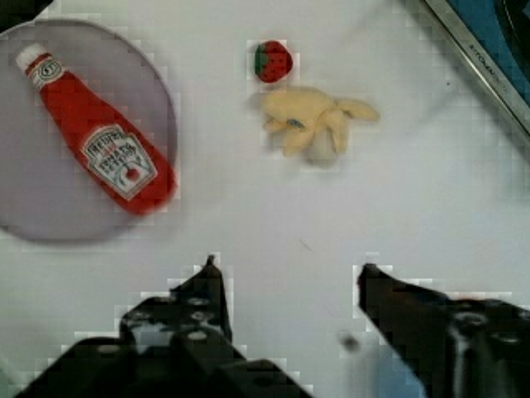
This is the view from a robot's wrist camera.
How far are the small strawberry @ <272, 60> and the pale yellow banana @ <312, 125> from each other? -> 3.2 in
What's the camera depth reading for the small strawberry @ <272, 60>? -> 21.4 in
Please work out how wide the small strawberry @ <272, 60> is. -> 1.6 in
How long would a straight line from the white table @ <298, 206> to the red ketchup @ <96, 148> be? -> 9.0 in
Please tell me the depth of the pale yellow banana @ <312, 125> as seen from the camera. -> 21.2 in
